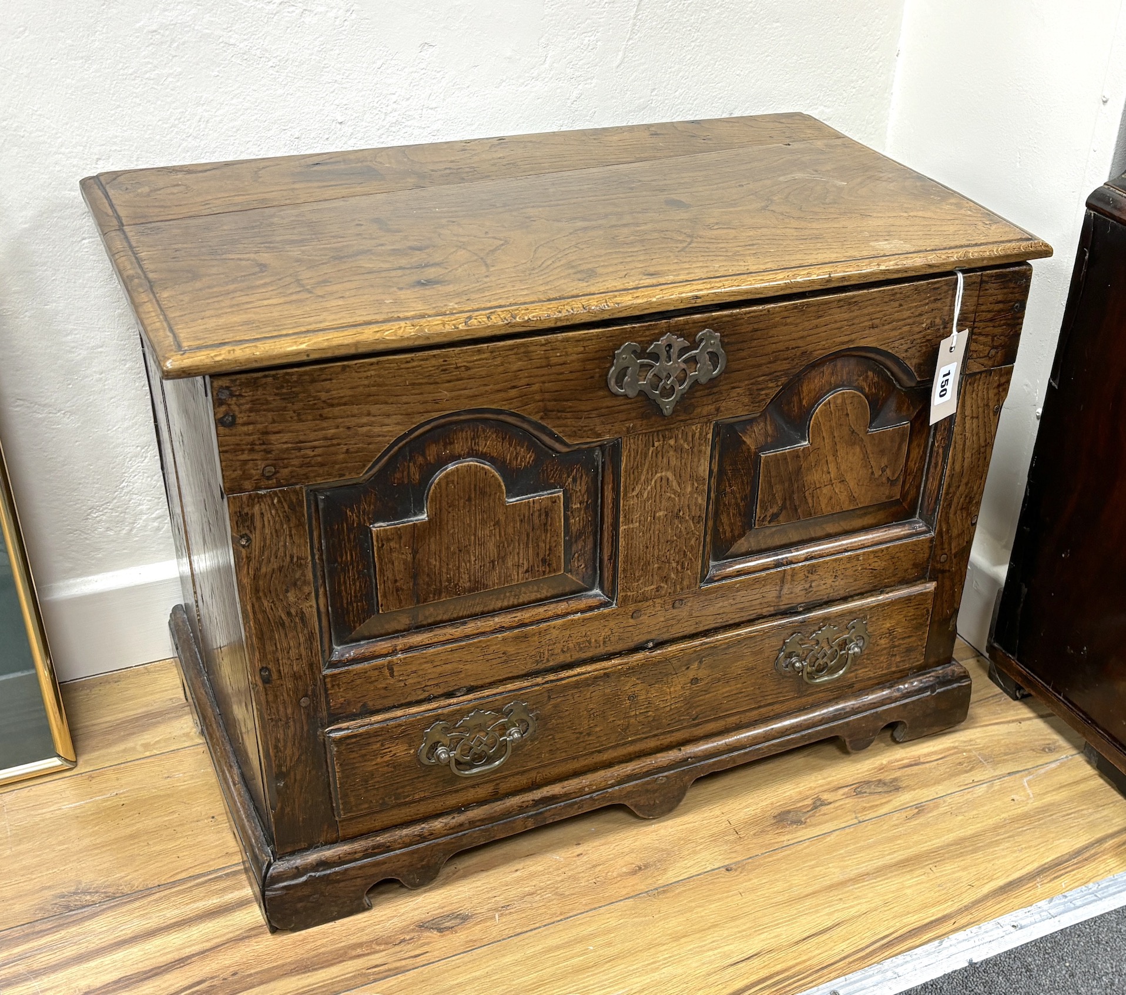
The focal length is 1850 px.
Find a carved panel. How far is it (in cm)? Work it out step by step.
Pixel: (466, 528)
Opposite edges: (322, 571), (615, 486)
Apparent span = √((615 - 322)² + (571 - 486)²) = 305 px
Actual span ≈ 20.6 cm
Distance = focal length × actual span / apparent span = 1850 × 20.6 / 305 = 125.0 cm
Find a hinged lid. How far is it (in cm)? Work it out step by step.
Pixel: (515, 236)
Opposite edges: (116, 263), (1042, 242)
Apparent span = √((1042 - 116)² + (263 - 242)²) = 926 px
Actual span ≈ 64.4 cm
Distance = focal length × actual span / apparent span = 1850 × 64.4 / 926 = 128.7 cm
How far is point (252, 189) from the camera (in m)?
1.359
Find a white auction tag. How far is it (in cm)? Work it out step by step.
Pixel: (948, 366)
Opposite edges: (939, 420), (961, 274)
Apparent span = √((961 - 939)² + (420 - 274)²) = 148 px
Actual span ≈ 10.7 cm
Distance = focal length × actual span / apparent span = 1850 × 10.7 / 148 = 133.8 cm
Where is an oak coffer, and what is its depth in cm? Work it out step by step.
Pixel: (555, 472)
Opposite edges: (184, 574), (1015, 337)
Apparent span = √((1015 - 184)² + (574 - 337)²) = 864 px
Actual span ≈ 60.9 cm
Distance = focal length × actual span / apparent span = 1850 × 60.9 / 864 = 130.4 cm
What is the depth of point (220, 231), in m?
1.280
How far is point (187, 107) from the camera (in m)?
1.433
